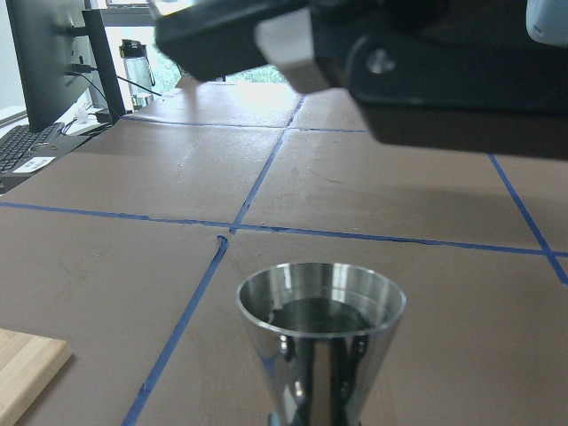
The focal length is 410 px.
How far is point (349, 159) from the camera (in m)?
0.757
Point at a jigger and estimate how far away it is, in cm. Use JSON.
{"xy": [314, 343], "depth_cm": 16.6}
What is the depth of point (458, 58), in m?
0.076
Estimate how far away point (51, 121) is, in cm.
86.0
